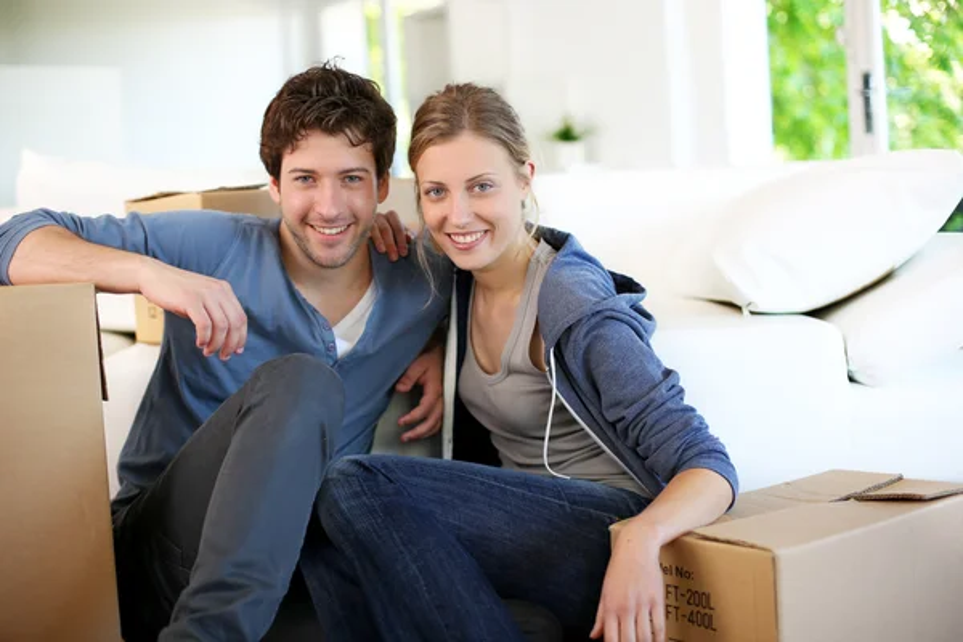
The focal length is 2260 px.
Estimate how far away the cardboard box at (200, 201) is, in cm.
309.9
